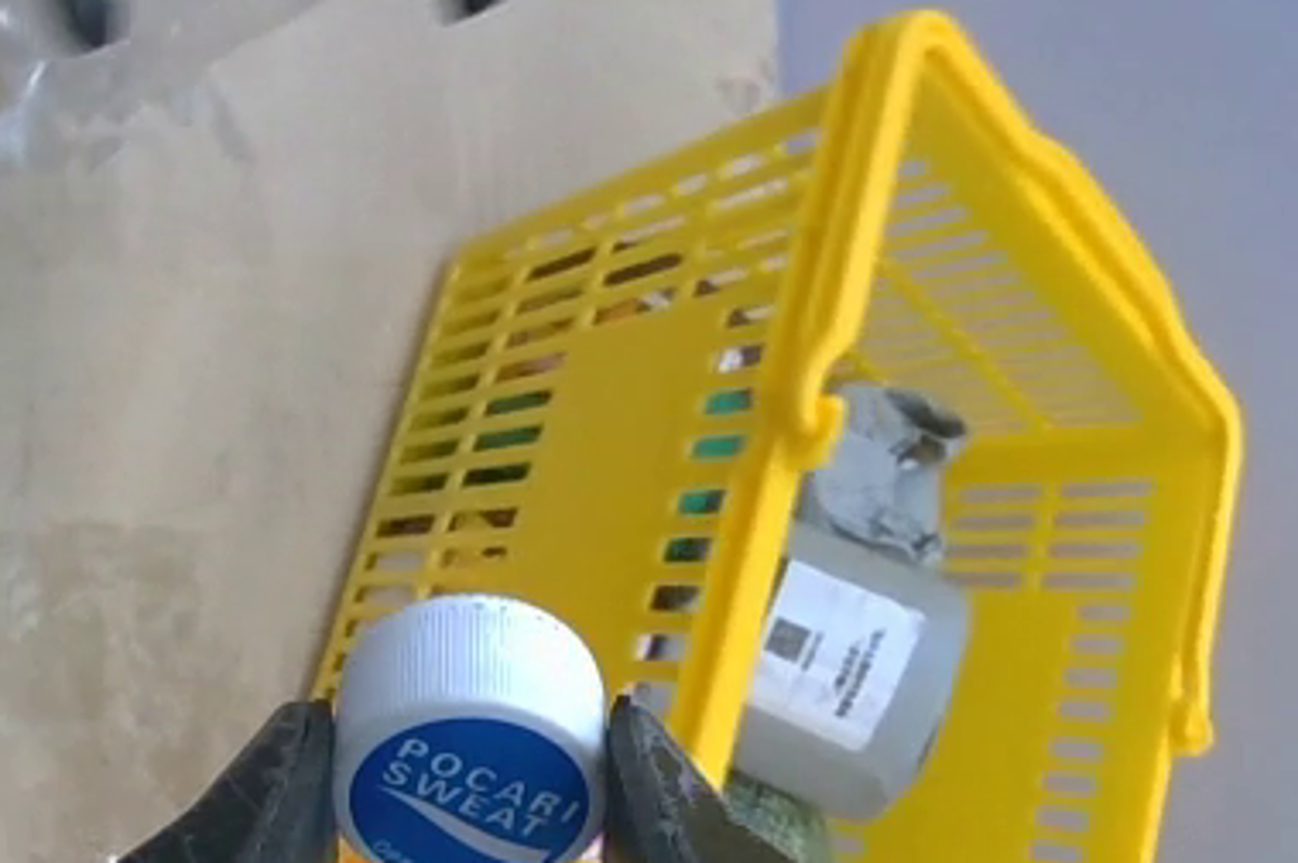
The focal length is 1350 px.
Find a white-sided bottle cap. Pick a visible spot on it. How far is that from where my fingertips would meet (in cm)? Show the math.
Where the fingertips would meet: at (473, 734), depth ≈ 14.9 cm
White-sided bottle cap: at (464, 785), depth ≈ 13.5 cm
Forward = object depth - fingertip depth = 13.5 - 14.9 = -1.4 cm
Right of the fingertips ≈ -0.1 cm
Down from the fingertips ≈ 0.3 cm
Distance = √(forward² + right² + down²) = √((-1.4)² + (-0.1)² + 0.3²) = 1.4 cm
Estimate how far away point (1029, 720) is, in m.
0.613
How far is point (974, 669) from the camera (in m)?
0.637
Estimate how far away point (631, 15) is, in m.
0.677
